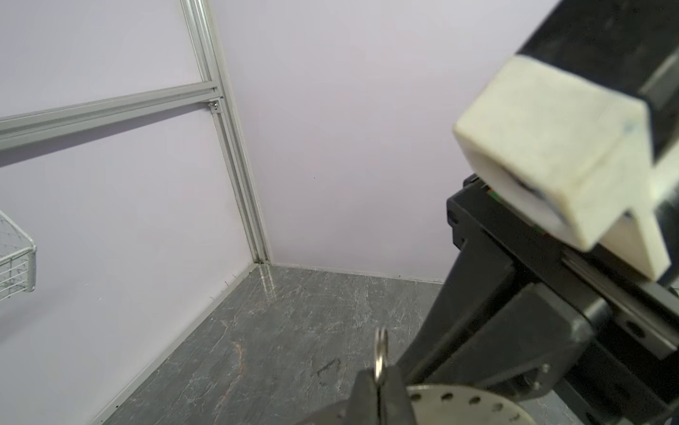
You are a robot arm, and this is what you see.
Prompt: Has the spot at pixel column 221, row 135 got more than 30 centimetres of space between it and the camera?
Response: yes

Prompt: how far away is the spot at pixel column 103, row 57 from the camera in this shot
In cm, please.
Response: 52.7 centimetres

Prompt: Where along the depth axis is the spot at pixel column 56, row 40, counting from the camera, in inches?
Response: 18.6 inches

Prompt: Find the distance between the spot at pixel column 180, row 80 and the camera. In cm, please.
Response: 65.1 centimetres

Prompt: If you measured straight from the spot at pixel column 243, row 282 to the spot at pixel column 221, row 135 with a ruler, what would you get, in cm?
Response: 31.8 centimetres

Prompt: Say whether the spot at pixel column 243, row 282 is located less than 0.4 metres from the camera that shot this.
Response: no

